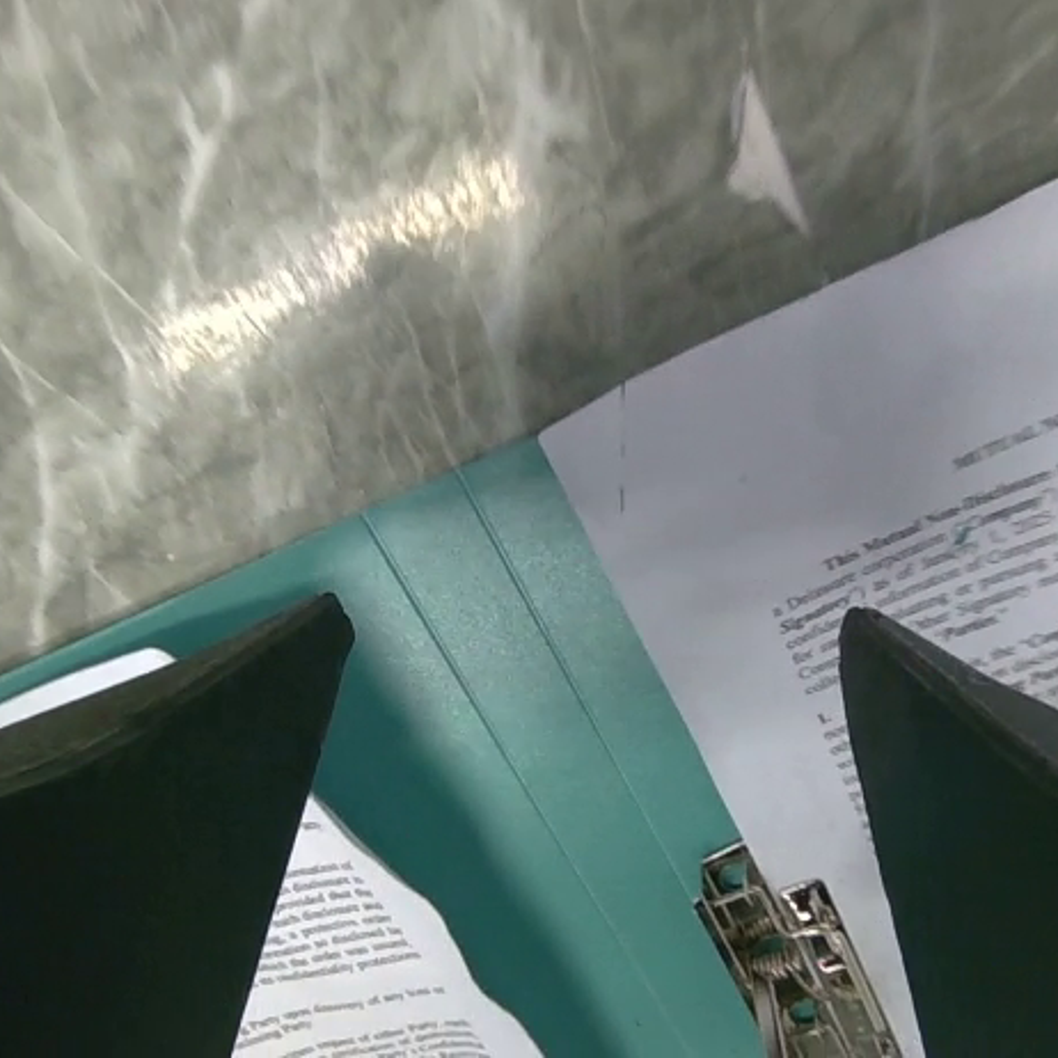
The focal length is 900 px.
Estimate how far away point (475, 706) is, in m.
0.188
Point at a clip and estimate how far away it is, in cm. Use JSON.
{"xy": [798, 978], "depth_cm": 21.6}
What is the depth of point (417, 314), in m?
0.159
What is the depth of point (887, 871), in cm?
12.1
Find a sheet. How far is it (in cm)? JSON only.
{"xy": [1038, 484], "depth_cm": 17.1}
